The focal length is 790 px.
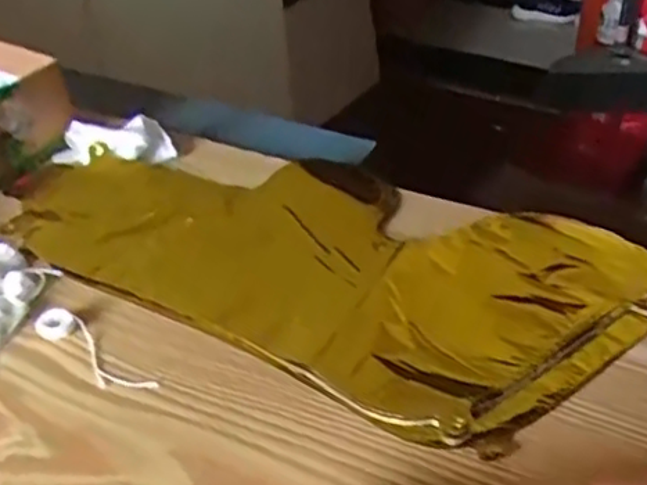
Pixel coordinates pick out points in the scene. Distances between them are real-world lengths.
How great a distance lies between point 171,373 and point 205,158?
0.24 meters

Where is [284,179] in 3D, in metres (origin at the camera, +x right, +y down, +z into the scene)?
(-0.029, -0.048, 0.609)

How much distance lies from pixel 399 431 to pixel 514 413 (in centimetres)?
6.2

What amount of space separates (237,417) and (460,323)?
0.14 metres

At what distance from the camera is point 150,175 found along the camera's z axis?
24.39 inches

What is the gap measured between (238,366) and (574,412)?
0.614 feet

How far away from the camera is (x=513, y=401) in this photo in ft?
1.37

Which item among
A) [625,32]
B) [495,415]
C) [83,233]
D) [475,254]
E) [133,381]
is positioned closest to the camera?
[495,415]

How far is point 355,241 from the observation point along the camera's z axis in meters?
0.53

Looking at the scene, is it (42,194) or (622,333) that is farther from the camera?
(42,194)

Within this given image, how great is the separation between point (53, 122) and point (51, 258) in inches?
5.77

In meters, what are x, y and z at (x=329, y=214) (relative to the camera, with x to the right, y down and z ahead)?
(0.004, -0.020, 0.565)

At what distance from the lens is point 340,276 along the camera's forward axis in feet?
1.66

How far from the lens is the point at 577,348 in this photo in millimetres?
450

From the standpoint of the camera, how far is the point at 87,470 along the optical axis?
40.6cm

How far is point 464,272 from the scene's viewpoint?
494 mm

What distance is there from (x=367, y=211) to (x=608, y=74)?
1.83m

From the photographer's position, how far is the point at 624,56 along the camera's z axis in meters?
2.09

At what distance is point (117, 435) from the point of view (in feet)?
1.39

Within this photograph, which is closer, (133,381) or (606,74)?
(133,381)

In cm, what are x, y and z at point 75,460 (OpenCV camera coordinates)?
(-12.5, 11.1, 41.2)

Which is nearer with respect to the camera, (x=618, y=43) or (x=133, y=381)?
(x=133, y=381)

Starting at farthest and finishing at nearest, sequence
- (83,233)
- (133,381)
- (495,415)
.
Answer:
(83,233), (133,381), (495,415)
